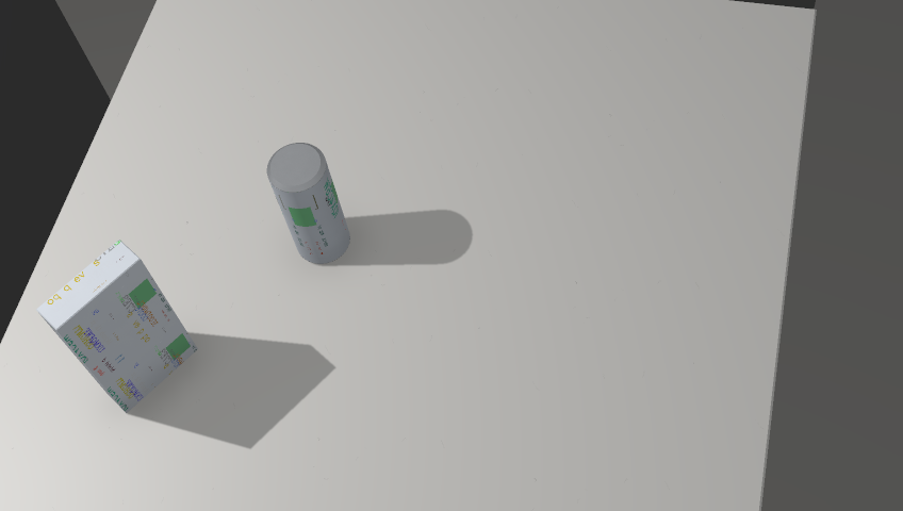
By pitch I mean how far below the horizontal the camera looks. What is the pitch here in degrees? 59 deg.
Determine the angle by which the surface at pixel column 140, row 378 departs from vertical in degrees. 0 deg.
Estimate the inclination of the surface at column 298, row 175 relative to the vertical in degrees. 90 deg.
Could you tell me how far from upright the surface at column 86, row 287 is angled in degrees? 90 deg.
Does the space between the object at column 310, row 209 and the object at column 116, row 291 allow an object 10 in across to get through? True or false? False.
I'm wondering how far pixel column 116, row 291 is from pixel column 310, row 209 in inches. 7 in.
